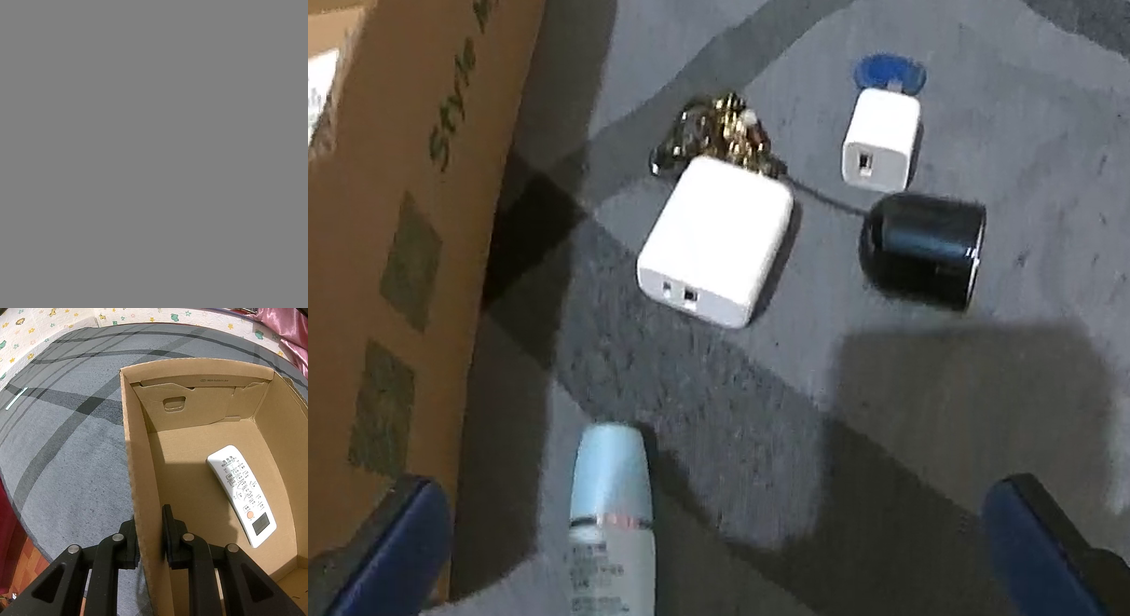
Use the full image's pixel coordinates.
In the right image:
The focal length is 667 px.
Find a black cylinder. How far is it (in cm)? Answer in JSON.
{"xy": [923, 239], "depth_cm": 21.4}
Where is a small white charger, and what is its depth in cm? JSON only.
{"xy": [882, 137], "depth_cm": 24.7}
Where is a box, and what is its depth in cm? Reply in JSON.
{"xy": [410, 212], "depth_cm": 17.7}
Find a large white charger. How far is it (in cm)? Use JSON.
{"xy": [719, 241], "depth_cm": 23.0}
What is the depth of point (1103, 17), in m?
0.300
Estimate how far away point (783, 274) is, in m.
0.243
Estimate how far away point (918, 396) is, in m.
0.214
